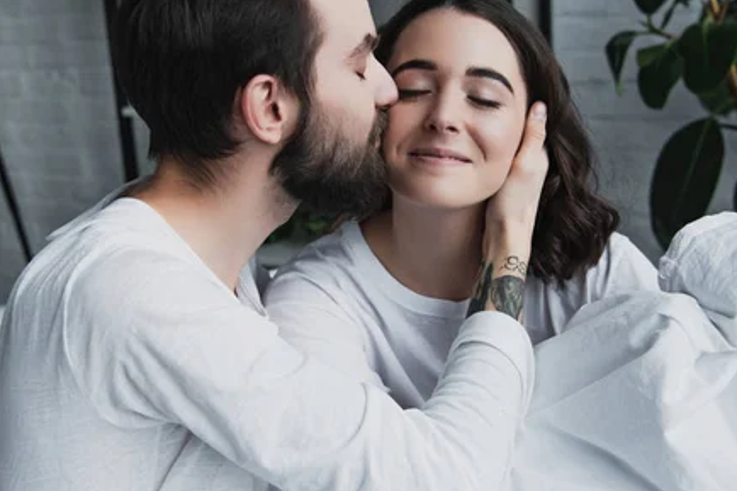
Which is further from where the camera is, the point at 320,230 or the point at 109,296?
the point at 320,230

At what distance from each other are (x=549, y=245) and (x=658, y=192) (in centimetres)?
84

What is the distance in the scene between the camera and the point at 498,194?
1.34m

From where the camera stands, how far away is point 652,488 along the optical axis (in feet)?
3.31

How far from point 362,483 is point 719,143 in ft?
4.87

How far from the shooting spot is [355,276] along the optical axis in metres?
1.39

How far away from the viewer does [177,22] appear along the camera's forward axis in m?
1.10

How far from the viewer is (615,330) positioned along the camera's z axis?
1.09 metres

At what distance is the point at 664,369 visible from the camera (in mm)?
1003

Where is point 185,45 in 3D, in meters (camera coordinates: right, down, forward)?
(-0.21, -0.23, 1.11)

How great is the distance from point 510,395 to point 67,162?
2.75m

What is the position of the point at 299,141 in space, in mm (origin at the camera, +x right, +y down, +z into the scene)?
(-82, -124, 1176)

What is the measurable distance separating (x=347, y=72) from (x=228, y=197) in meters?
0.21

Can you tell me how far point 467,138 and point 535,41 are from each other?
0.66 ft

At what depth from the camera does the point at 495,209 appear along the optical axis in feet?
4.36

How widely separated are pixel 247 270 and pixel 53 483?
410 millimetres

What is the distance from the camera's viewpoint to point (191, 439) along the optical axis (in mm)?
1042

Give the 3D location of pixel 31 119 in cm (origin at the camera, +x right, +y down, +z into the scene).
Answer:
(-119, -44, 346)

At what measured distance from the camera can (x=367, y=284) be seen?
138cm

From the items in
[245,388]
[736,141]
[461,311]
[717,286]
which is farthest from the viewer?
[736,141]

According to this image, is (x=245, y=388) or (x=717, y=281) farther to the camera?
(x=717, y=281)

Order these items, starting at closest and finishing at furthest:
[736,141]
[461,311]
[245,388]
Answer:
[245,388] → [461,311] → [736,141]

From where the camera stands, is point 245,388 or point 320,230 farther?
point 320,230
